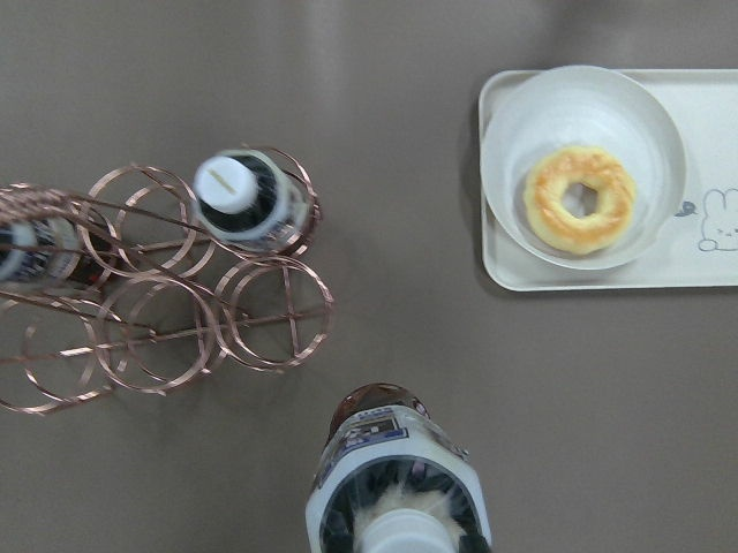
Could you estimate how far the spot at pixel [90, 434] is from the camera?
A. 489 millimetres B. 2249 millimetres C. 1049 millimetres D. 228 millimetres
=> A. 489 millimetres
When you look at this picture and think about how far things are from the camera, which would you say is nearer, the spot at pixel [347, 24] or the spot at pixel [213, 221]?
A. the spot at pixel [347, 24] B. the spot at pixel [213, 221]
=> B. the spot at pixel [213, 221]
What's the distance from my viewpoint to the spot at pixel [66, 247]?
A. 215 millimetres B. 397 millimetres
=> B. 397 millimetres
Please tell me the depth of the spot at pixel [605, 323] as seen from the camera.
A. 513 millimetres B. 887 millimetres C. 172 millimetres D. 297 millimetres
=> A. 513 millimetres
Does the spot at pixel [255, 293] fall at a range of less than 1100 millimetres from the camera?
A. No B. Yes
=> B. Yes
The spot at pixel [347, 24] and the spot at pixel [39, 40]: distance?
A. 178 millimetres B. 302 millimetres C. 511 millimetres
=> B. 302 millimetres
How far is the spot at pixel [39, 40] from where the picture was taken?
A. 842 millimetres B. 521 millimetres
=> B. 521 millimetres
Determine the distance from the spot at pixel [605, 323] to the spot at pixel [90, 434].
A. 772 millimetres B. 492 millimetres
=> B. 492 millimetres
